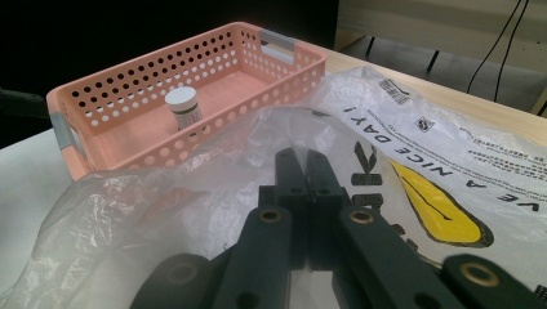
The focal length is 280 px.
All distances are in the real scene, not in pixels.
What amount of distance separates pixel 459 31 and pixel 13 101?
1542mm

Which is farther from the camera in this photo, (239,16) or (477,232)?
(239,16)

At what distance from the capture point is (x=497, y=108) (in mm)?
368

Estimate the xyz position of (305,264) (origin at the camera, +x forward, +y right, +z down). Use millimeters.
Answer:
(84, 10, 33)

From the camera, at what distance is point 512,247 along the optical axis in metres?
0.217

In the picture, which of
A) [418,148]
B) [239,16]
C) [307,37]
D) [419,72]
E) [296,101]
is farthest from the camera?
[419,72]

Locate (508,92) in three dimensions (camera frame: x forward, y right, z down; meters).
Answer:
(1.367, 1.159, -0.306)

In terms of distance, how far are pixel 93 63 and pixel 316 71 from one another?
2.128 feet

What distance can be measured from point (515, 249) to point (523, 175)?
0.264 ft

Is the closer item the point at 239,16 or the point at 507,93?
the point at 239,16

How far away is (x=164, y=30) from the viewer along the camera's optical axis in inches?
31.33

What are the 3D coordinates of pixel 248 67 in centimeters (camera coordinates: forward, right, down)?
(48.8, -4.3, -15.1)

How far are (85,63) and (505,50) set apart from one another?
60.29 inches

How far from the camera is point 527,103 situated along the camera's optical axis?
1.294 m

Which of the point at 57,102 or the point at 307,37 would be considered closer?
the point at 57,102

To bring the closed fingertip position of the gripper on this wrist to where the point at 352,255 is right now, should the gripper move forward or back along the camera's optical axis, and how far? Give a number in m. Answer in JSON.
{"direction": "back", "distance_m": 0.051}

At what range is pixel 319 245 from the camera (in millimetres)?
81

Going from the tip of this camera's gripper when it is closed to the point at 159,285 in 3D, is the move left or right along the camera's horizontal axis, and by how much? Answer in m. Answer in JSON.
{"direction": "left", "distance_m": 0.030}

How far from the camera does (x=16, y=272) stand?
270 millimetres

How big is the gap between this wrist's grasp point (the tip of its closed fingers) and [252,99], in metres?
0.193

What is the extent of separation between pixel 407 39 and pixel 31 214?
1.613 metres

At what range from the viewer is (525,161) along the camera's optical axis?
0.266 metres

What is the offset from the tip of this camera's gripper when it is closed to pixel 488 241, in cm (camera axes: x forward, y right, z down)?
(11.2, 16.5, 6.4)

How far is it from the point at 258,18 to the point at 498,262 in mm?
1009

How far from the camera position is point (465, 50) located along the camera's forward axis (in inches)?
50.02

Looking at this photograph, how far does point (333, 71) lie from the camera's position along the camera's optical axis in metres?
0.484

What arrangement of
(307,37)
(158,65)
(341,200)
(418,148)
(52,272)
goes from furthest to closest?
(307,37) → (158,65) → (418,148) → (52,272) → (341,200)
